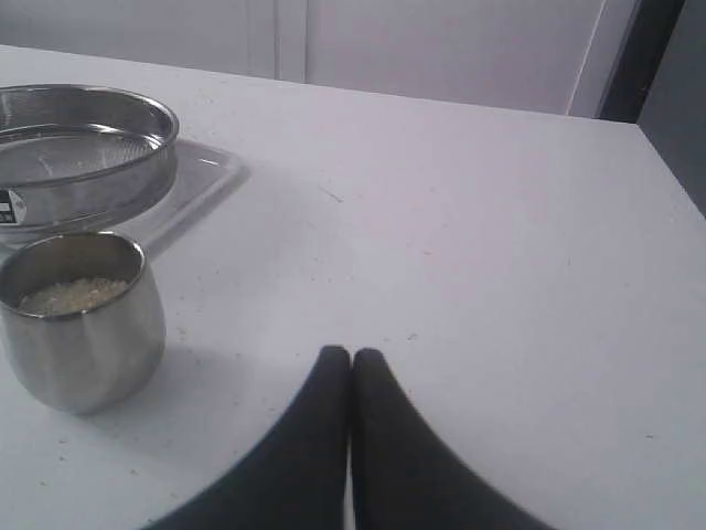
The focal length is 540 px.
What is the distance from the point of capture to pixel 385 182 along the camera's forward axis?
0.568m

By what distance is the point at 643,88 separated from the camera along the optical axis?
99.0 centimetres

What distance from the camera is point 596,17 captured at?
99.6cm

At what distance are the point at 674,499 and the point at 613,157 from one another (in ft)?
1.472

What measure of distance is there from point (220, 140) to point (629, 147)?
1.615ft

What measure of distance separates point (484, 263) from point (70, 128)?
1.380ft

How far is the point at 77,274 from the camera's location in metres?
0.313

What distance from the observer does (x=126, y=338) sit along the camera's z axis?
11.48 inches

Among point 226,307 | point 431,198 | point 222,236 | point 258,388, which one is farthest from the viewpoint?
point 431,198

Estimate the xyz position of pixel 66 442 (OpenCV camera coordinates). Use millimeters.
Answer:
(-157, 108, 302)

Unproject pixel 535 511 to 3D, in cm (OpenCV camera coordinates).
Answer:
(9.4, 13.7, 28.3)

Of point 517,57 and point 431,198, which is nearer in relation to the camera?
point 431,198

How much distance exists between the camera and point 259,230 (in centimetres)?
48.3

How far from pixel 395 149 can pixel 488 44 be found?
0.551m

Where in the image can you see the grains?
(73, 294)

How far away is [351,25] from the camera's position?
43.86 inches

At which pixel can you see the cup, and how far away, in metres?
[81,320], 0.266 metres

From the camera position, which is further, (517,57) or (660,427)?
(517,57)

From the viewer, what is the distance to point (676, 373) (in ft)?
1.200
